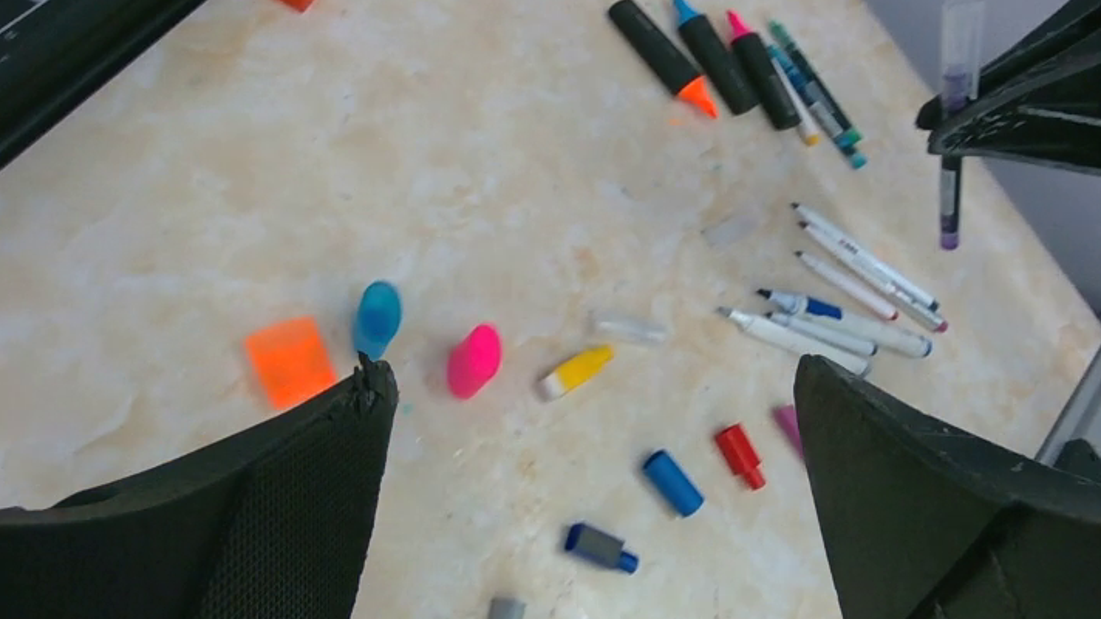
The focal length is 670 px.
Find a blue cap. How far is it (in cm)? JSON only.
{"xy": [664, 471], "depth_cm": 32.2}
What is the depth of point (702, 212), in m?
0.42
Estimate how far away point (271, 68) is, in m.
0.32
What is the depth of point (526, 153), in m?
0.37
